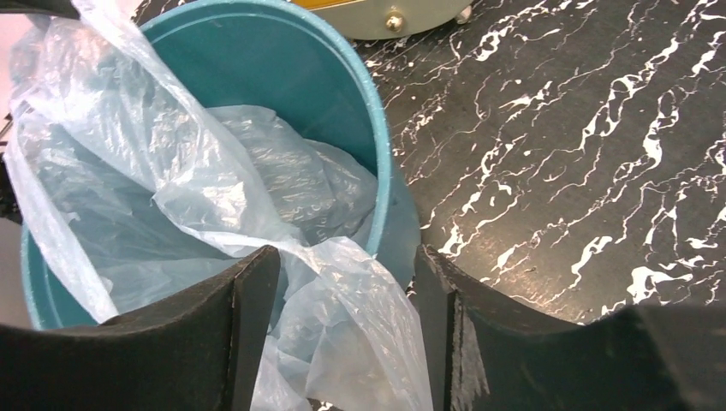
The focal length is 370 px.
Estimate how far the bag @ <360, 317> sits to the left or right of the gripper tips. In cm, please.
0.6 to the right

Where does the bin @ <282, 77> sit laterally compared with the fingertips, in cm?
5.3 to the left

